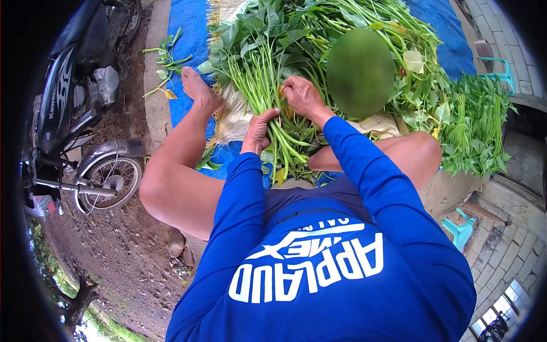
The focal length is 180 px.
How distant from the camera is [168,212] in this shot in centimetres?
29.0

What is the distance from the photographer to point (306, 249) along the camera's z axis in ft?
0.911

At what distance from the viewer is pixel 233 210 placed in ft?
1.057

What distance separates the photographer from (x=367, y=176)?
323mm

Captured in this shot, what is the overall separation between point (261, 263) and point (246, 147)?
30.2 centimetres

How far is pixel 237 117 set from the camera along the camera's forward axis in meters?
0.619

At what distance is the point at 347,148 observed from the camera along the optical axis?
0.354 metres

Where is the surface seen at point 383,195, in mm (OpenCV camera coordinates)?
(168, 34, 281)

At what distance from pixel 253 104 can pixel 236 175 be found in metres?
0.226

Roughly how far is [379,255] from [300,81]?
16.14 inches

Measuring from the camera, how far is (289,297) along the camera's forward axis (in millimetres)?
178

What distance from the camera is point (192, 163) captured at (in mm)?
377

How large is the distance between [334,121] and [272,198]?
25.8cm

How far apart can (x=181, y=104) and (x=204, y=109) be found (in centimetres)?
20.4

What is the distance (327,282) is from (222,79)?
0.700 meters

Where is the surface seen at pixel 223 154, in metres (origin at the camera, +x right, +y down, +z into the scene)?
(-0.266, -0.087, 0.671)

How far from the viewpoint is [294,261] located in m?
0.242

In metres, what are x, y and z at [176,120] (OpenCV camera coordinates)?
(-0.478, -0.236, 0.604)
